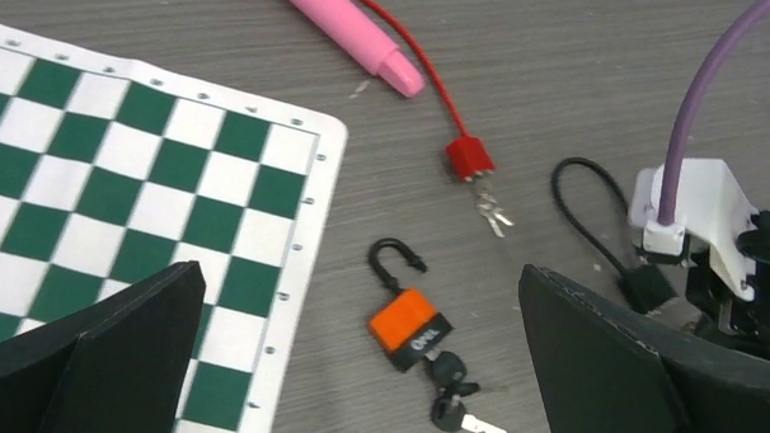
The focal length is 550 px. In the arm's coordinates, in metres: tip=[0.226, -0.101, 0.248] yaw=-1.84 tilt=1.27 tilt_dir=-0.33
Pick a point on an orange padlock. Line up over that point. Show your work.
Orange padlock: pixel (409, 326)
Where the gripper would land: (299, 368)
Gap right in the image: about 0.072 m
Gap up in the image: about 0.026 m
Image right, in the arm's axes = (cos(yaw), sin(yaw)) = (cos(-1.84), sin(-1.84)) = (-0.266, -0.964)
Image up, in the arm's axes = (-sin(yaw), cos(yaw)) = (0.964, -0.266)
Move = gap right * image right + gap up * image up = 0.072 * (-0.266, -0.964) + 0.026 * (0.964, -0.266) = (0.006, -0.076) m
New position = tip + move = (0.226, -0.101) + (0.006, -0.076) = (0.232, -0.177) m
Distance to move = sqrt(0.006^2 + (-0.076)^2) = 0.076 m
Lined up already (within 0.02 m)? 0.076 >= 0.02, so no
